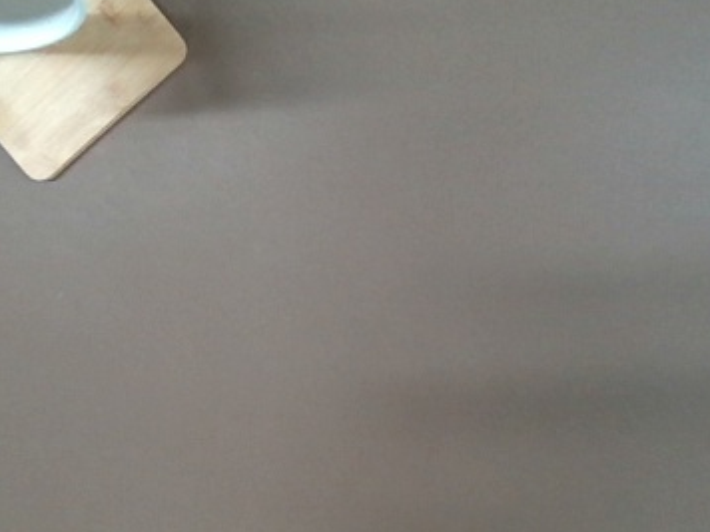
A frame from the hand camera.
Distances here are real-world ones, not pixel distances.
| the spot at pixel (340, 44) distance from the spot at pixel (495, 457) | 34.7 centimetres. |
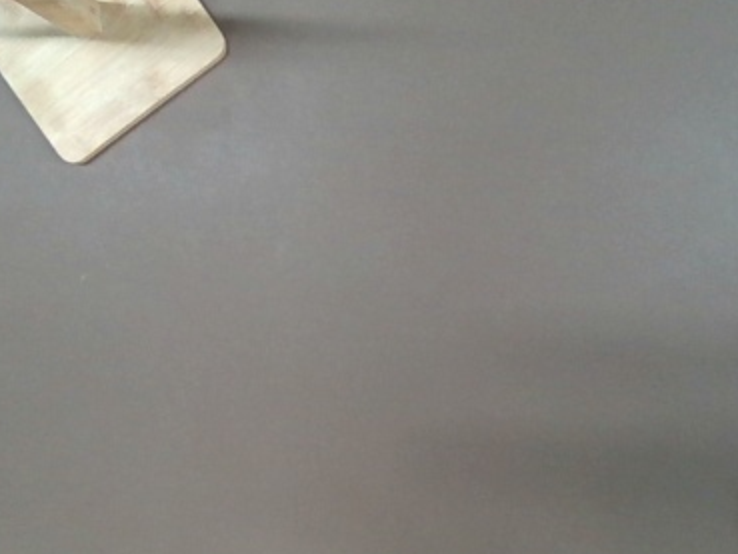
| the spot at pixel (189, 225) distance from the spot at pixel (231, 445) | 18.4 centimetres. |
